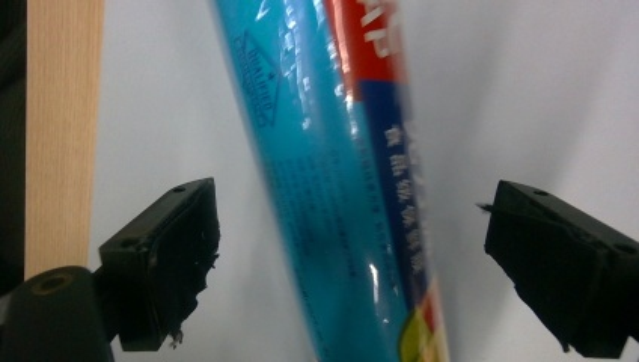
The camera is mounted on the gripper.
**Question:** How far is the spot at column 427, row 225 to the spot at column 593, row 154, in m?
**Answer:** 0.091 metres

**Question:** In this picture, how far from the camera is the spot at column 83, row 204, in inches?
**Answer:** 6.7 inches

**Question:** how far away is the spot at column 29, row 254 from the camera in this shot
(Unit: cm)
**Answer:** 17.3 centimetres

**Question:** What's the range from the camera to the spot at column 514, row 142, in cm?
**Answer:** 15.9 centimetres

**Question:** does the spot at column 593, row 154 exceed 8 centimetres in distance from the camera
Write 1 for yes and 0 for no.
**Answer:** 1

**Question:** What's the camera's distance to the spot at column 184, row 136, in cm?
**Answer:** 14.6 centimetres

